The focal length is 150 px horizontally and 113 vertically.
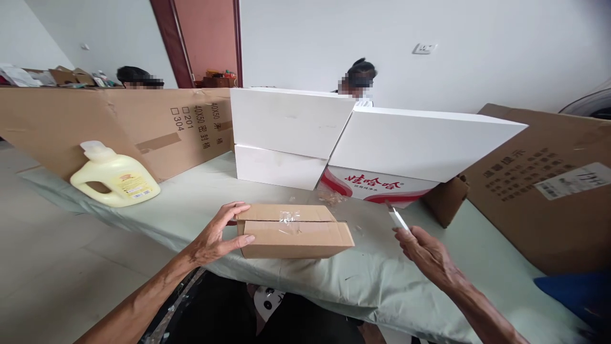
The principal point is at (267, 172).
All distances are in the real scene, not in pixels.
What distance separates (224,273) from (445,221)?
2.426ft

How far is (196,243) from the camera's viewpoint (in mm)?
265

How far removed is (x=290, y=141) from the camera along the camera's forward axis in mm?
495

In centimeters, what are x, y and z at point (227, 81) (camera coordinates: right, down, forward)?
(-122.0, -364.5, 453.6)

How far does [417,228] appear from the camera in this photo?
0.306 meters

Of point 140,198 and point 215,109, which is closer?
point 140,198

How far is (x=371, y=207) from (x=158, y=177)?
2.863ft

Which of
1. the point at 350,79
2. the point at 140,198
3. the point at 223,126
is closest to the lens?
the point at 140,198

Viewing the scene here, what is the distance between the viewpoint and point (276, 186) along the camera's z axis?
2.194ft

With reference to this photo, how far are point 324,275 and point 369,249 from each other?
17.5 cm

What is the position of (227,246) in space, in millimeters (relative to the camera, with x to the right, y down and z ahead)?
(-66, 161, 248)

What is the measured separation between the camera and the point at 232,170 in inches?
29.70

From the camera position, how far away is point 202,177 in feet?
2.286

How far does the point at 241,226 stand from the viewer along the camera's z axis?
29.4 centimetres

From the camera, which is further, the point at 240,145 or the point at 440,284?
the point at 240,145

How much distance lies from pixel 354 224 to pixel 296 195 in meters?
0.233

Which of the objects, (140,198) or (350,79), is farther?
(350,79)

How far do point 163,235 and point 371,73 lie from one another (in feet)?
5.235

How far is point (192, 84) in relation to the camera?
2023 millimetres

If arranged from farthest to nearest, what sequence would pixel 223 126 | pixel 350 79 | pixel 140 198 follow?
pixel 350 79 > pixel 223 126 > pixel 140 198

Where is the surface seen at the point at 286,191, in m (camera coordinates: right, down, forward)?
(0.080, 0.105, 0.635)

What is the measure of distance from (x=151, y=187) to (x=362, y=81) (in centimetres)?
147.5

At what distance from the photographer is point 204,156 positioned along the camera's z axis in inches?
31.73
